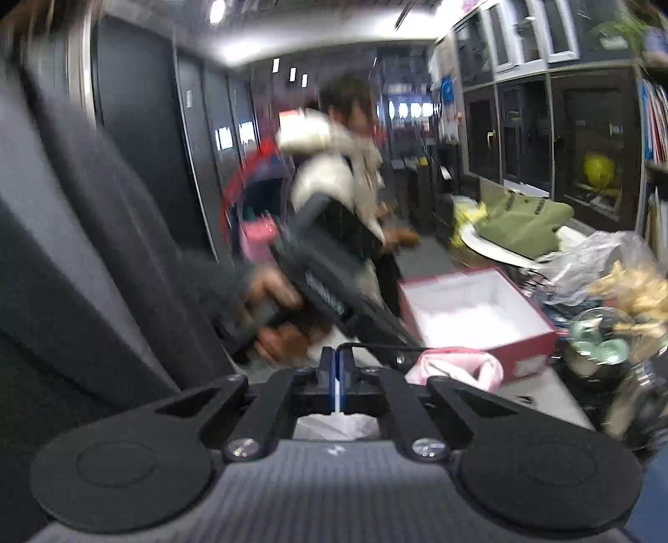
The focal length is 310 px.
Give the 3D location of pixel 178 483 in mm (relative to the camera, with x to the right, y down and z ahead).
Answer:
(-29, 34, 42)

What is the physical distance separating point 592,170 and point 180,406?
1968 millimetres

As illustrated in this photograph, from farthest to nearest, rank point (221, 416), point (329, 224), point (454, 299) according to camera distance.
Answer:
point (454, 299), point (329, 224), point (221, 416)

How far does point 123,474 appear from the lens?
0.130 feet

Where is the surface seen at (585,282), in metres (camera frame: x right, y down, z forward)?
(0.648, -0.017, 0.623)

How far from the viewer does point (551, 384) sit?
0.486 meters

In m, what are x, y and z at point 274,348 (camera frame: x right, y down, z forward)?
(-0.052, 0.048, 0.245)

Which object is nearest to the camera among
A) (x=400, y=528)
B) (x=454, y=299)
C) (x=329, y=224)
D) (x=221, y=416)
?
(x=400, y=528)

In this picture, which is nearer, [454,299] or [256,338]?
[256,338]

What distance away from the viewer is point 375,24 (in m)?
2.798

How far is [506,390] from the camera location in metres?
0.506

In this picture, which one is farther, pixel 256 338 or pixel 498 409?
pixel 256 338

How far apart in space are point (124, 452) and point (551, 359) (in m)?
0.706

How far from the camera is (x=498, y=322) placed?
64.9 cm

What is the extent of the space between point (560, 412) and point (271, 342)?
1.726 feet

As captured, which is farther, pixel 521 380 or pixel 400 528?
pixel 521 380

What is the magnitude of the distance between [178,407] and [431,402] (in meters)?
0.069

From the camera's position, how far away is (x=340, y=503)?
4.1 centimetres

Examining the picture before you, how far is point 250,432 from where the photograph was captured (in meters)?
0.060

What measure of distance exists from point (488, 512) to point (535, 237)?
1.052 m

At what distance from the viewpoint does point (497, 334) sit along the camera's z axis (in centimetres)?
62.1

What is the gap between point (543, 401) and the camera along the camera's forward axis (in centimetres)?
45.8

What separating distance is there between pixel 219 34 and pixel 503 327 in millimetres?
4230
